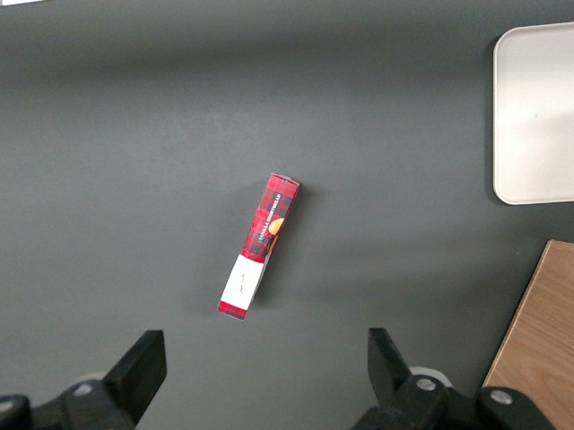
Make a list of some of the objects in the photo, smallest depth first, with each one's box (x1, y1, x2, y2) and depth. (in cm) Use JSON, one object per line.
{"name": "red plaid box", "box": [218, 174, 300, 320], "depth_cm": 47.3}
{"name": "brown wooden board", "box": [484, 240, 574, 430], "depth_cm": 50.9}
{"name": "white tray", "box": [493, 22, 574, 204], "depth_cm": 52.4}

